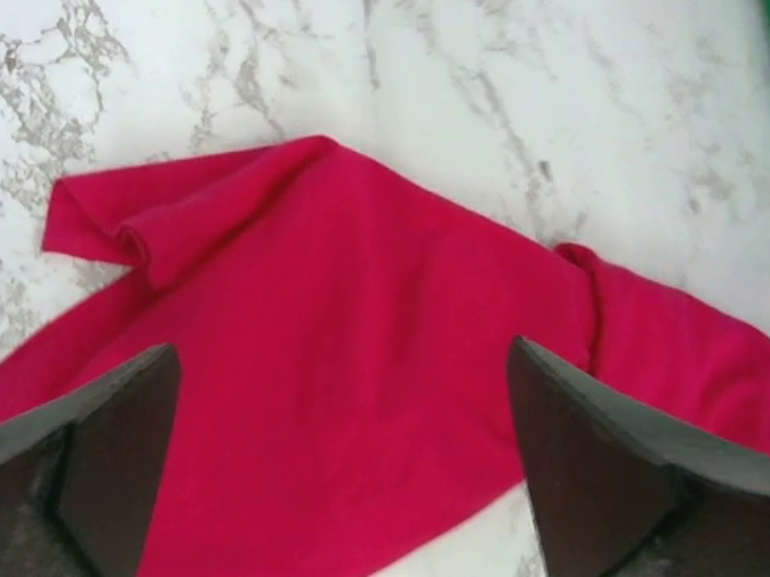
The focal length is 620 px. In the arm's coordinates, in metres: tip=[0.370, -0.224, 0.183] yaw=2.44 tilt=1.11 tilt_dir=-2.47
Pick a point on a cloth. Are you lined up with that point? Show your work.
Cloth: pixel (340, 310)
Going straight down, the gripper lands at: (229, 382)
Gap right in the picture: about 0.050 m
Gap up in the picture: about 0.035 m
Picture right, in the arm's axes = (cos(yaw), sin(yaw)) = (cos(2.44), sin(2.44)) = (-0.764, 0.645)
Picture up, in the arm's axes = (-sin(yaw), cos(yaw)) = (-0.645, -0.764)
Move = gap right * picture right + gap up * picture up = 0.050 * (-0.764, 0.645) + 0.035 * (-0.645, -0.764) = (-0.061, 0.006) m
Goal = tip + move = (0.370, -0.224) + (-0.061, 0.006) = (0.309, -0.218) m
Length of the move = sqrt((-0.061)^2 + 0.006^2) = 0.061 m
Lined up (within 0.02 m)? 0.061 >= 0.02, so no
